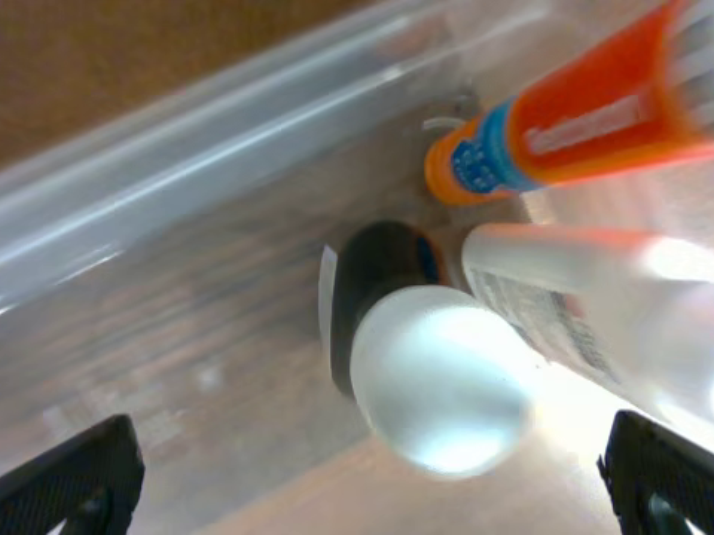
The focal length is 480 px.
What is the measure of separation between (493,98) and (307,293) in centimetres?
11.0

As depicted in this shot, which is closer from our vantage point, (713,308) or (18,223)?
(713,308)

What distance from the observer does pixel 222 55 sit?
18.3 centimetres

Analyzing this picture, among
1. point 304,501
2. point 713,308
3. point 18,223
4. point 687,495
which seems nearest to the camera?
point 687,495

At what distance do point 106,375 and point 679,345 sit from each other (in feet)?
0.610

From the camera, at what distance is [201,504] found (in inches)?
7.66

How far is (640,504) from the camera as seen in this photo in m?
0.082

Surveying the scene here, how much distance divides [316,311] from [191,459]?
76mm

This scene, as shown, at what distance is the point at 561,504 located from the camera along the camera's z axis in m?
0.215

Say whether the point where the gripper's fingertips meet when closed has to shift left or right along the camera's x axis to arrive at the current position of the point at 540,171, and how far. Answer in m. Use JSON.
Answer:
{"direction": "right", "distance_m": 0.044}

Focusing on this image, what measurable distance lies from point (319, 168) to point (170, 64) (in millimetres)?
66

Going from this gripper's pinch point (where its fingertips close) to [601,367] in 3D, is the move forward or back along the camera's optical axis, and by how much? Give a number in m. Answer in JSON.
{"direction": "forward", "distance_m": 0.017}

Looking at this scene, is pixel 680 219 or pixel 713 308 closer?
pixel 713 308

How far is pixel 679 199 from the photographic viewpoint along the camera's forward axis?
0.689 ft

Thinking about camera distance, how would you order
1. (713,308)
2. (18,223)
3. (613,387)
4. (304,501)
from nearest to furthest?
(713,308) → (613,387) → (18,223) → (304,501)

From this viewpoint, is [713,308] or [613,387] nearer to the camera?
[713,308]

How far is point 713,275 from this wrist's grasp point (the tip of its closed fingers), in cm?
7.8

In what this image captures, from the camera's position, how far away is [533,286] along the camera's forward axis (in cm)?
13.3

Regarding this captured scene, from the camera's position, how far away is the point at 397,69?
19.1cm

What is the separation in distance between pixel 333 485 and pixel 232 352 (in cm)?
7.0

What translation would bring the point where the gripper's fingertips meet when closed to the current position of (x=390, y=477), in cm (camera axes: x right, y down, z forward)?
(1.1, 5.5, 10.9)

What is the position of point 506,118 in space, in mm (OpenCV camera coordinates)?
(40, -40, 129)

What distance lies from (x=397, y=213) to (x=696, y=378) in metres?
0.124

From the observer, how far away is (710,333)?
0.292 ft

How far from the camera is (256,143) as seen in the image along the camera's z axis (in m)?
0.187

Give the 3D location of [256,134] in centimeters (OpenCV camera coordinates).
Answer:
(-3.8, -5.1, 18.6)

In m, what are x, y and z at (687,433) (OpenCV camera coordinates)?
(0.070, 0.035, 0.097)
